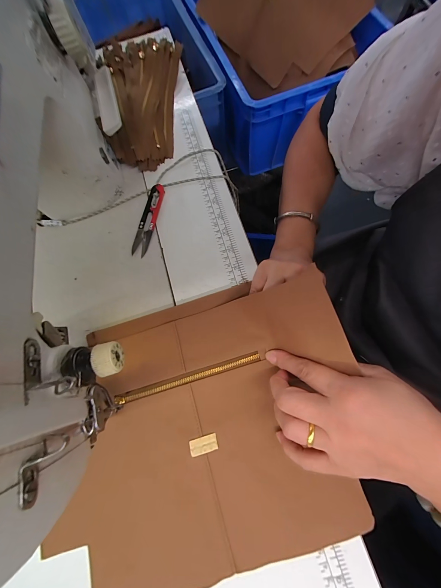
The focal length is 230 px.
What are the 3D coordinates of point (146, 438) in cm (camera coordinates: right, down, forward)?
(-7.8, 15.3, 24.1)

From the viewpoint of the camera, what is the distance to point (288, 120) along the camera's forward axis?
1.644ft

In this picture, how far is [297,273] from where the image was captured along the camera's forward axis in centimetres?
23.6

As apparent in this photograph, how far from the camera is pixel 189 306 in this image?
10.84 inches

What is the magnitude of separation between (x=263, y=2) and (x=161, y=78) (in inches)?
14.09

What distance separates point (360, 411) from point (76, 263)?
351mm

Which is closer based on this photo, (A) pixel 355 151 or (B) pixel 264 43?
(A) pixel 355 151

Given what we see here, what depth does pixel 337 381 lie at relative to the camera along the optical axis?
0.620ft

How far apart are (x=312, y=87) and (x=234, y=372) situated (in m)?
0.556

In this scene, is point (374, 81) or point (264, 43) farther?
point (264, 43)

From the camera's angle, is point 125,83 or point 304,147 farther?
point 125,83

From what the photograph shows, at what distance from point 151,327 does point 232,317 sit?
3.80 inches

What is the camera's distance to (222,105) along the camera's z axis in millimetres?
492

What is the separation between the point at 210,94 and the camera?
0.466m

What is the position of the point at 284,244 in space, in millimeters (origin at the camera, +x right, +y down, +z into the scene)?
(86, -66, 305)

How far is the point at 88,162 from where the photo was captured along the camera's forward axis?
0.872ft

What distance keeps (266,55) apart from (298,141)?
0.427 m

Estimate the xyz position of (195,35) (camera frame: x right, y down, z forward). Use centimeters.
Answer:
(-5.8, -59.1, 52.0)

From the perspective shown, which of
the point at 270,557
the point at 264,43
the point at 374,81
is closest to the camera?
the point at 270,557

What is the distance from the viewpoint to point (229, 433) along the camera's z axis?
0.234 m

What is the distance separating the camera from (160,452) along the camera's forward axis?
236 mm

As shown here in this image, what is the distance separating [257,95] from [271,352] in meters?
0.673

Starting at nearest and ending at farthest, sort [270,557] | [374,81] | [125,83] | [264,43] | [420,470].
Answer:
[420,470] → [270,557] → [374,81] → [125,83] → [264,43]
